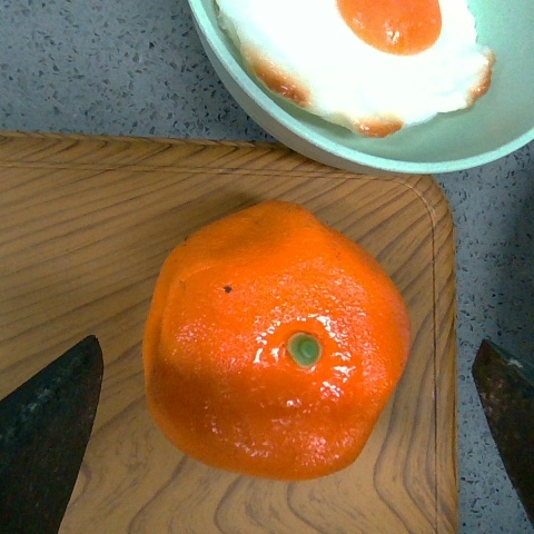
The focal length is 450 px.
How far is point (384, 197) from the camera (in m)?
0.165
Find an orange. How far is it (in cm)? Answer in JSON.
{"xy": [277, 339], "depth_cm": 9.8}
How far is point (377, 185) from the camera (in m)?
0.165
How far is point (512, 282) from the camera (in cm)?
18.4
